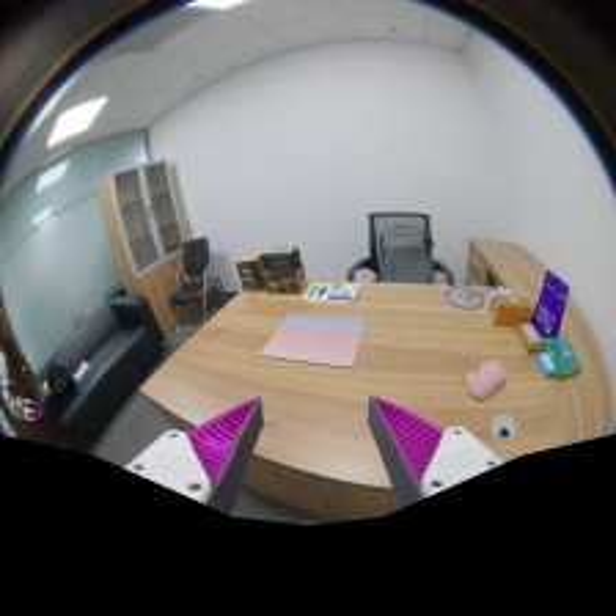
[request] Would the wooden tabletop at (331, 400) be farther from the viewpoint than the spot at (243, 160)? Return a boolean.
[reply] false
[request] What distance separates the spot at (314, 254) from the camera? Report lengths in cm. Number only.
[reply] 217.6
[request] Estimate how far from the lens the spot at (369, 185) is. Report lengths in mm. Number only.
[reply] 1690
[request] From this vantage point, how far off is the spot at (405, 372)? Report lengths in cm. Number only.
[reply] 51.4
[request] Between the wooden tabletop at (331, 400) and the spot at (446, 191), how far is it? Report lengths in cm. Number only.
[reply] 178.9
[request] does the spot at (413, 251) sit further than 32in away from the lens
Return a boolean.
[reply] true
